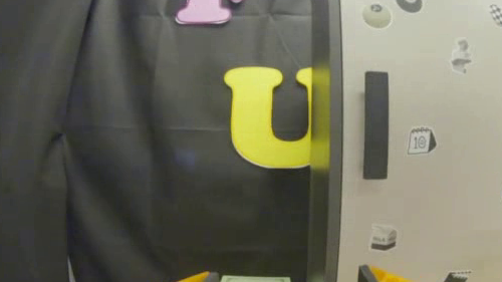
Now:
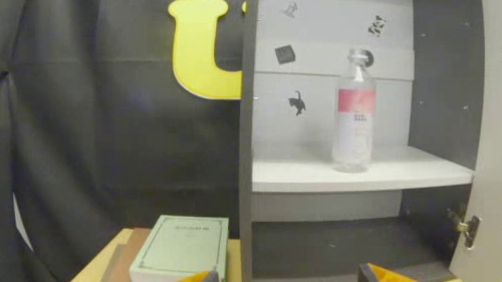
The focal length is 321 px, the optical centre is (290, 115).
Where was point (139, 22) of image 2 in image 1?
[195, 91]
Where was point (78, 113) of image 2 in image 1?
[140, 175]
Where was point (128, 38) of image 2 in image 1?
[185, 107]
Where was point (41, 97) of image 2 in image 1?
[104, 158]
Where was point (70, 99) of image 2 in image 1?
[132, 162]
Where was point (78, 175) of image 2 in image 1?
[140, 229]
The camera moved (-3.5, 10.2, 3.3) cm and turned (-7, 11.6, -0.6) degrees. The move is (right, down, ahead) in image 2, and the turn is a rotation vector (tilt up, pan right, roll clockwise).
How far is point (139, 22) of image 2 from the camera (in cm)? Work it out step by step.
Same point in image 1: (195, 91)
Lens distortion: too large to triangulate
Depth by eye ~ 76.0 cm
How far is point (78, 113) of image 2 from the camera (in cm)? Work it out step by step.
Same point in image 1: (140, 175)
Lens distortion: too large to triangulate
Depth by eye ~ 73.9 cm
